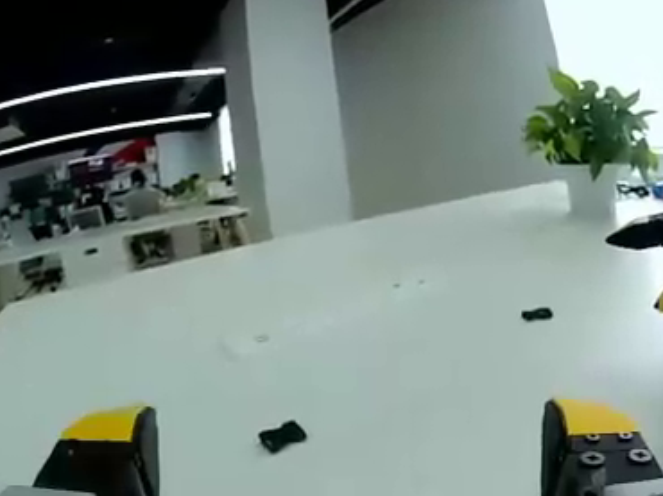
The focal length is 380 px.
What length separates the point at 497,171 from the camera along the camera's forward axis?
2405 millimetres

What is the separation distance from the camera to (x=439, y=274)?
490 mm

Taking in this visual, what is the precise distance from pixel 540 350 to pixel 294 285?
0.340 m

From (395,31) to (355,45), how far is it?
56.6 centimetres

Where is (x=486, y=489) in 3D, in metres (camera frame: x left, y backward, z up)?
(-0.079, -0.155, -0.127)

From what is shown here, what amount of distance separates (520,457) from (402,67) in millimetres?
3212

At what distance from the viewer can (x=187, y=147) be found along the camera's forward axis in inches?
190.94

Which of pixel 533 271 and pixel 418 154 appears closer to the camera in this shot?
pixel 533 271

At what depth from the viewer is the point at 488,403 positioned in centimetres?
22.5

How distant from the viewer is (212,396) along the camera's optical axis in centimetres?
27.3

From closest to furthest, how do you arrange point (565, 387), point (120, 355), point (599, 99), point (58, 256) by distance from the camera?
point (565, 387), point (120, 355), point (599, 99), point (58, 256)

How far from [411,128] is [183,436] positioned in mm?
3082

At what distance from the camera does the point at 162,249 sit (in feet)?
9.769

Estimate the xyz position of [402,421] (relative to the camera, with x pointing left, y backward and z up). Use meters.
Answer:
(-0.046, -0.226, -0.114)

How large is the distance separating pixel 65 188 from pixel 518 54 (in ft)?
16.217

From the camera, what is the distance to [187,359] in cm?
33.9

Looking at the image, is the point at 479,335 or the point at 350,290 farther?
the point at 350,290

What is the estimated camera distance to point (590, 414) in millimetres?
81

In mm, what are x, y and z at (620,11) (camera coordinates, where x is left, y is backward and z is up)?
(-1653, -1345, 1322)

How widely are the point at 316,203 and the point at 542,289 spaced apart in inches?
110.41

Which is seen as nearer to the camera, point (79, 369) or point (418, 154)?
point (79, 369)

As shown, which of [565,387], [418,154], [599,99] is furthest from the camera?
[418,154]

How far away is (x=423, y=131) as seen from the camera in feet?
9.485
